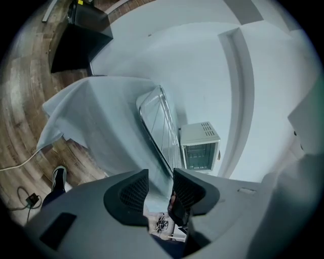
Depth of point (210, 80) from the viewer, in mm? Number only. 518
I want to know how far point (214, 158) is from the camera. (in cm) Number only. 42.5
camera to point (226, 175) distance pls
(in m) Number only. 0.867
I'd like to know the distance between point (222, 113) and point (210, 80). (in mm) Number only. 323
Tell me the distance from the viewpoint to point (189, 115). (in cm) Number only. 70.9
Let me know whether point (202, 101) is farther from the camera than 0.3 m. yep
